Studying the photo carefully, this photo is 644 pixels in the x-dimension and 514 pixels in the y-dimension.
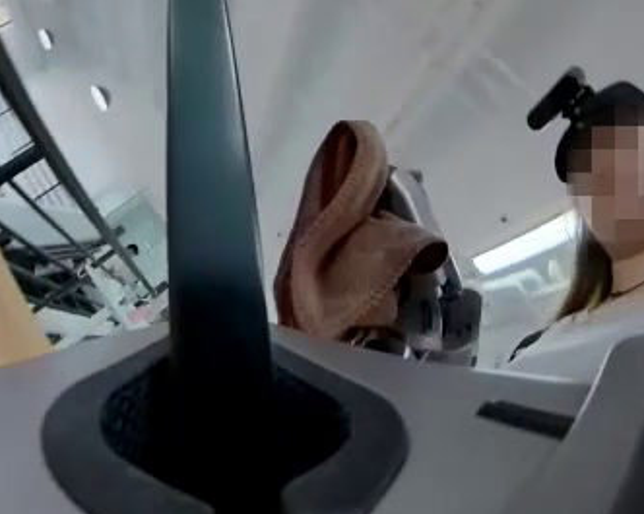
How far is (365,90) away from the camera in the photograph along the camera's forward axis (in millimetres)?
2854

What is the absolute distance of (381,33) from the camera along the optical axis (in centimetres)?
231.4

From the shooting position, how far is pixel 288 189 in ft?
16.047

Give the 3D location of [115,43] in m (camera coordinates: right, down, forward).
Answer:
(-3.702, -4.001, 3.619)

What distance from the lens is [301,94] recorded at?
3.331 meters

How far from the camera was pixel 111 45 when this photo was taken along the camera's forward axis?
3677mm

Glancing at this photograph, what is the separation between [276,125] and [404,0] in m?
2.459

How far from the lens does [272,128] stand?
160.37 inches

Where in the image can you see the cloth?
(350, 237)

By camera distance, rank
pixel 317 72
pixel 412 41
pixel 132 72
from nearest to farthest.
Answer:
1. pixel 412 41
2. pixel 317 72
3. pixel 132 72

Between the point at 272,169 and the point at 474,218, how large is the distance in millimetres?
3062

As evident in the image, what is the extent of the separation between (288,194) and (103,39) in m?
4.957

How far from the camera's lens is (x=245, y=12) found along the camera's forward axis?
273.8cm

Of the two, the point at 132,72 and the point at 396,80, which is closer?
the point at 396,80

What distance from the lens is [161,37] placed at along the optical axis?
10.748 ft

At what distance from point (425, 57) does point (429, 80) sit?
211 millimetres

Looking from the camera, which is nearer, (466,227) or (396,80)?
(396,80)

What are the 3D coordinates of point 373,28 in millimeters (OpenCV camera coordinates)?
(629, -2034, 2310)
